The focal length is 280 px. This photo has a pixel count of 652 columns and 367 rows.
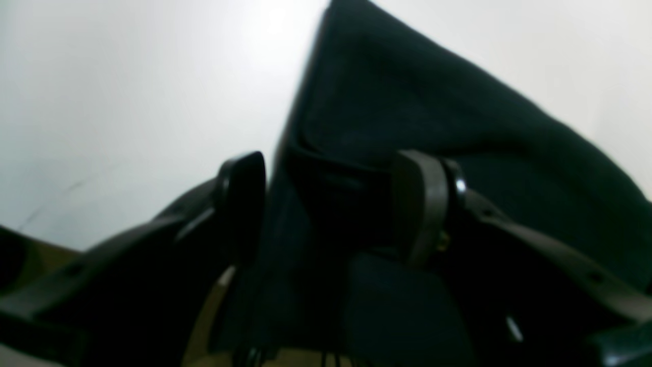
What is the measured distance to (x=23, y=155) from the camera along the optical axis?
0.115 metres

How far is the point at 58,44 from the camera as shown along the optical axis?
11.7 cm

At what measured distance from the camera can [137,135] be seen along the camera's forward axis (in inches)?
5.04

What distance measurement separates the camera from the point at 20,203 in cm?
11.5

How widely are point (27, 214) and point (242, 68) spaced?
0.114 metres

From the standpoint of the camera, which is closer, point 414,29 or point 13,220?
point 13,220

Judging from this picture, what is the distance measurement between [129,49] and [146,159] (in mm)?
51

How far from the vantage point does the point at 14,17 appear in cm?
11.1

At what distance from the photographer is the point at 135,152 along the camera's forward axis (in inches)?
5.04

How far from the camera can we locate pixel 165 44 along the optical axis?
0.427ft

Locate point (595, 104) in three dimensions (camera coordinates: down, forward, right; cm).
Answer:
(-7.3, 24.1, 23.3)

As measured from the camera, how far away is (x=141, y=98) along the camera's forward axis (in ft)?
0.420

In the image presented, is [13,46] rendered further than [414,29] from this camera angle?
No

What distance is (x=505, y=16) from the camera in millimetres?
202

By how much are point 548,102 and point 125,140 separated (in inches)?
11.40

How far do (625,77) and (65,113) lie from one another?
421 millimetres

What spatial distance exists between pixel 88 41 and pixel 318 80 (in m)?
0.105

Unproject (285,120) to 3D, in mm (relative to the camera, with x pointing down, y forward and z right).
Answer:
(-36, 149, -25)

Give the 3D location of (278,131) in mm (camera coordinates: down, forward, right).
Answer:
(-29, 147, -28)

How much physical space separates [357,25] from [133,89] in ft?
0.399
